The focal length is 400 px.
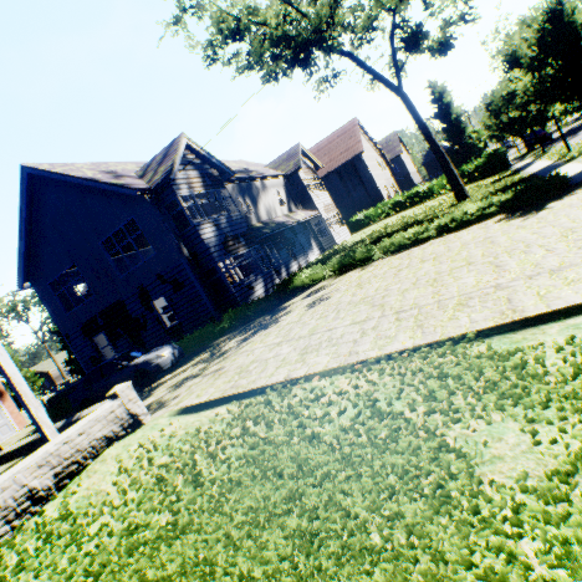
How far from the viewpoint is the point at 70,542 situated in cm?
583

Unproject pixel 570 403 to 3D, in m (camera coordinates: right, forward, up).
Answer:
(2.73, 3.79, -1.09)

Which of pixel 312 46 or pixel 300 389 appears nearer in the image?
pixel 300 389

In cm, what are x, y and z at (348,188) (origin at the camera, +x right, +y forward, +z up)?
(635, 4267, 1122)

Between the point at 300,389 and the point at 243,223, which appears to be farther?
the point at 243,223

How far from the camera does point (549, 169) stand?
62.5 ft

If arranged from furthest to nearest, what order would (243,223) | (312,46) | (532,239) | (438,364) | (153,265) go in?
(312,46), (243,223), (153,265), (532,239), (438,364)

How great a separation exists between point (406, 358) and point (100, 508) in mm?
5263

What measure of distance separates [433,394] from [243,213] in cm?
2066

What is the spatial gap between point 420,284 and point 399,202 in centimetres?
2959

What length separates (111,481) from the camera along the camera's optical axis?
282 inches

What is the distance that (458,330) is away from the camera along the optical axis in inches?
243

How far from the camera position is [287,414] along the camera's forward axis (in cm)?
641

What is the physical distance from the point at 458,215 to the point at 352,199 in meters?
28.9

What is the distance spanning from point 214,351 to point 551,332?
459 inches

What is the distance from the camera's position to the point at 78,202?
1977 cm

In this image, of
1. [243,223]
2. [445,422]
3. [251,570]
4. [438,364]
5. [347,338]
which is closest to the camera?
[251,570]

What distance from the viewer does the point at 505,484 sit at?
334 cm

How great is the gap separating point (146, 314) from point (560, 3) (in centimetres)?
2154

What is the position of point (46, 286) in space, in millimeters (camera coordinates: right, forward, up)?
(-13389, 22615, 283)

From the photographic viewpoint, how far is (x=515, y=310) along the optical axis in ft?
19.4

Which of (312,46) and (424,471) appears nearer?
(424,471)

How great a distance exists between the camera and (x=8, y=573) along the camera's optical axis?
5.96 metres
